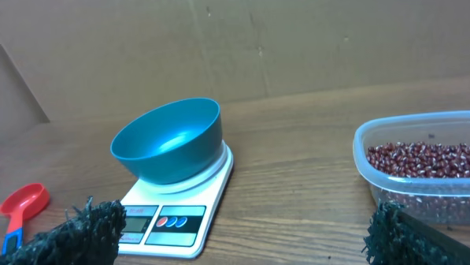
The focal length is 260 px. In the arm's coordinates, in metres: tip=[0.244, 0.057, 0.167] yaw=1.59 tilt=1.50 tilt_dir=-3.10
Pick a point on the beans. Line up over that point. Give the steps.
Beans: pixel (437, 161)
Where the gripper would land: below the picture
Error right in the picture ≈ 0.177 m
Error up in the picture ≈ 0.157 m
Picture right, in the arm's axes = (cos(yaw), sin(yaw)) = (cos(1.59), sin(1.59)) = (-0.019, 1.000)
Picture up, in the arm's axes = (-sin(yaw), cos(yaw)) = (-1.000, -0.019)
Move = error right × picture right + error up × picture up = 0.177 × (-0.019, 1.000) + 0.157 × (-1.000, -0.019) = (-0.160, 0.174) m
Goal = tip + move = (0.244, 0.057) + (-0.160, 0.174) = (0.084, 0.231) m
Distance to move = √((-0.160)² + 0.174²) = 0.236 m
Already lined up (within 0.02 m)? 0.236 ≥ 0.02, so no
